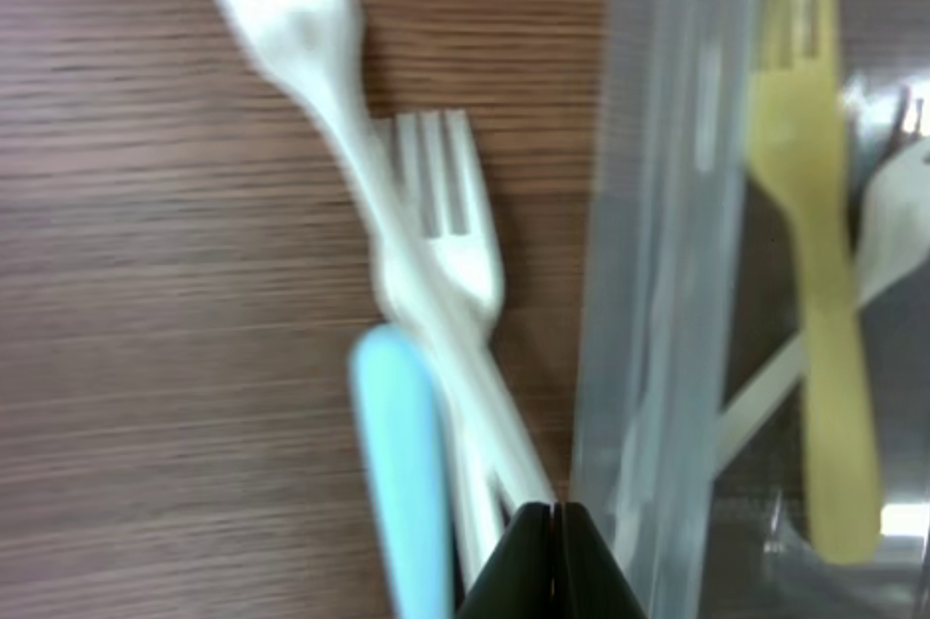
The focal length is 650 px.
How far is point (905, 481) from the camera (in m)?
0.20
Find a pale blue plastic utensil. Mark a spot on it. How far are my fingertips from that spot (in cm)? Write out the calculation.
Where the fingertips would meet: at (552, 533), depth ≈ 9.5 cm
Pale blue plastic utensil: at (392, 386), depth ≈ 16.0 cm
Ahead = object depth - fingertip depth = 16.0 - 9.5 = 6.5 cm
Right of the fingertips ≈ -4.0 cm
Down from the fingertips ≈ -1.4 cm
Total distance = √(ahead² + right² + down²) = √(6.5² + (-4.0)² + (-1.4)²) = 7.8 cm
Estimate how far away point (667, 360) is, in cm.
17.6
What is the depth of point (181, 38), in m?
0.15
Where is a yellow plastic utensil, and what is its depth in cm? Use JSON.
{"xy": [798, 147], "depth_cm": 17.1}
